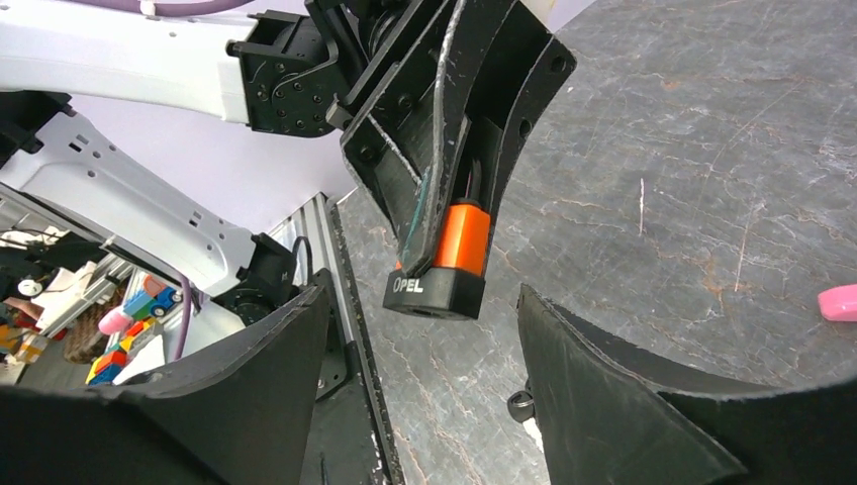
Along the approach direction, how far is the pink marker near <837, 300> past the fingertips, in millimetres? Around 60 mm.
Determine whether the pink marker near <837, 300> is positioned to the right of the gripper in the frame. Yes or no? Yes.
